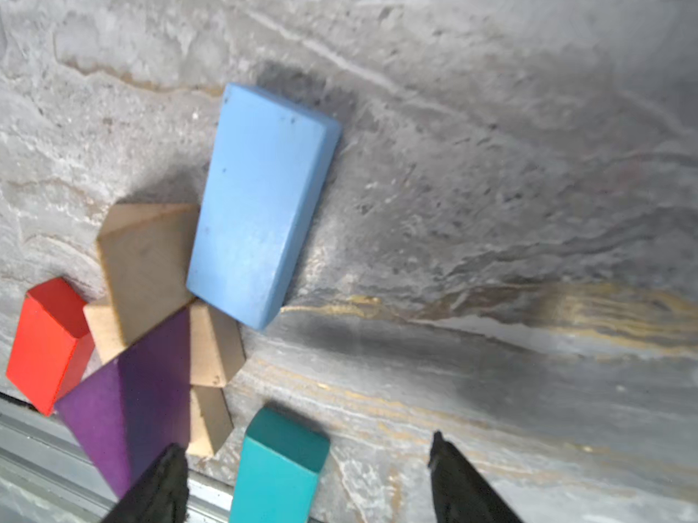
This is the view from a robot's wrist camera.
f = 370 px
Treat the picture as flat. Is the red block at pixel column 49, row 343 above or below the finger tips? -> The red block at pixel column 49, row 343 appears above the finger tips in the picture.
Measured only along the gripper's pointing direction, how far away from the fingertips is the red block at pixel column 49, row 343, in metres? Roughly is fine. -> About 0.06 metres.
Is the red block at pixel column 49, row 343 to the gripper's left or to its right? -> Left for the red block at pixel column 49, row 343.
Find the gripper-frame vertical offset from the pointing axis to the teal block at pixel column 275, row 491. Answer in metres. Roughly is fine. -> The up/down move of the end effector in its own frame that lines it up with the teal block at pixel column 275, row 491 is 0.04 metres down.
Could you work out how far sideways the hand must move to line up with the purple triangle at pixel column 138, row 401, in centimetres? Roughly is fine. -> That's 5 centimetres to the left.
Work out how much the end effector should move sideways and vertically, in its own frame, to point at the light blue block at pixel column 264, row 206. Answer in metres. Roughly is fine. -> You'd move 0.01 metres to the left and 0.05 metres up.
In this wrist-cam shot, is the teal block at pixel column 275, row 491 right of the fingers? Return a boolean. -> False
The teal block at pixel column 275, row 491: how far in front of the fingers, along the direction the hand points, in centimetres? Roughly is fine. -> Roughly 2 centimetres ahead of the tips.
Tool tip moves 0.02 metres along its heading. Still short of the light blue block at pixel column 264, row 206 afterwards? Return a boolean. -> True
